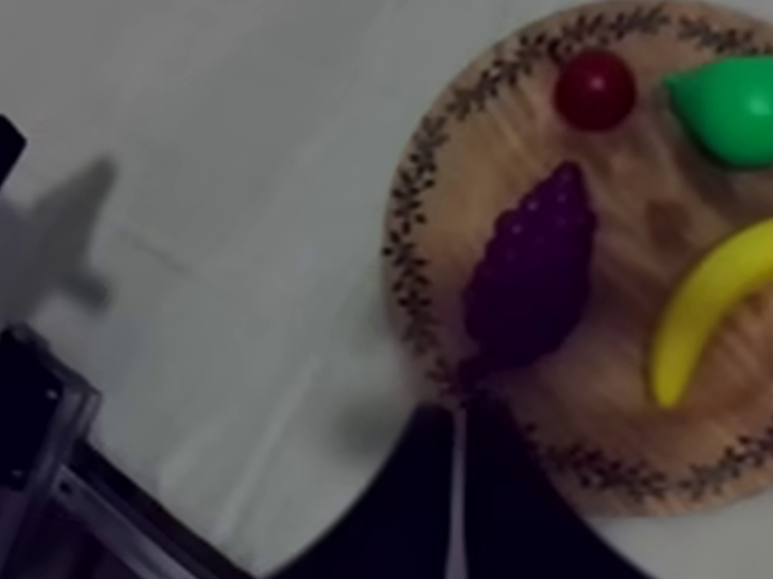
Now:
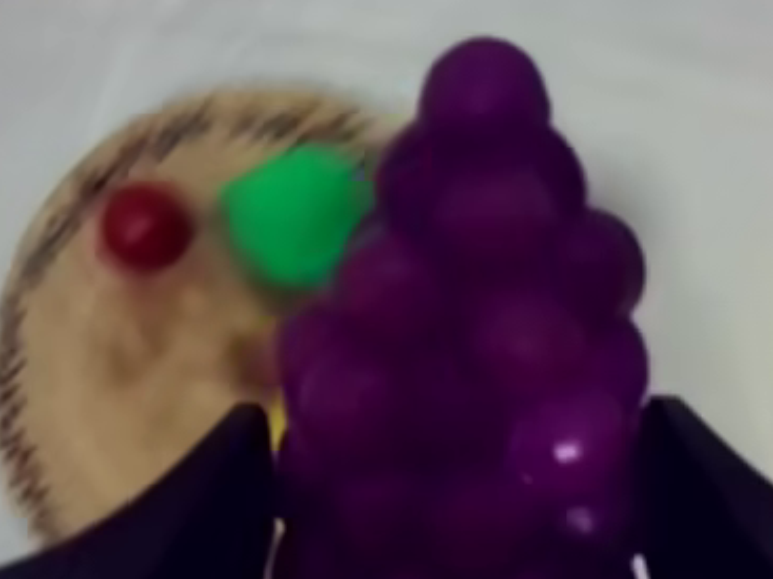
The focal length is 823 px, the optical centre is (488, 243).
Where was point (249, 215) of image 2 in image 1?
[715, 93]
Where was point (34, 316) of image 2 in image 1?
[454, 143]
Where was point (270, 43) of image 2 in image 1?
out of view
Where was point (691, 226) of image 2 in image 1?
out of view
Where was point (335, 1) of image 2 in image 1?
out of view
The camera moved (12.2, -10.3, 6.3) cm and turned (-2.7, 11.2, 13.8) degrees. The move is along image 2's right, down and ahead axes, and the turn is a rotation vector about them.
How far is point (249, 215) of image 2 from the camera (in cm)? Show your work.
Same point in image 1: (715, 93)
Lens distortion: too large to triangulate
Depth ~ 36.4 cm
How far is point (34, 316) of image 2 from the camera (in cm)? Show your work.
Same point in image 1: (454, 143)
Lens distortion: too large to triangulate
Depth ~ 39.8 cm
